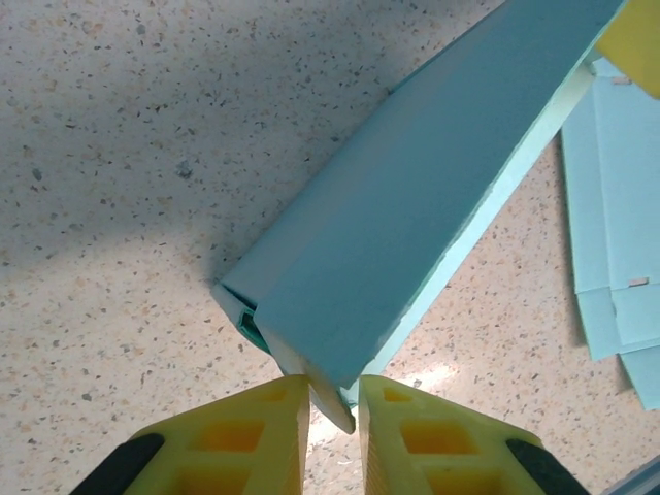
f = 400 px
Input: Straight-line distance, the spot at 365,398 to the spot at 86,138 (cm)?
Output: 18.3
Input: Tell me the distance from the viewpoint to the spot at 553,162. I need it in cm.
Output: 26.7
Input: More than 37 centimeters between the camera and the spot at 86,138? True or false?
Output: false
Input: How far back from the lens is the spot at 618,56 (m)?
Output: 0.124
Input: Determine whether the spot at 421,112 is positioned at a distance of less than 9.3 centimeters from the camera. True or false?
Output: false
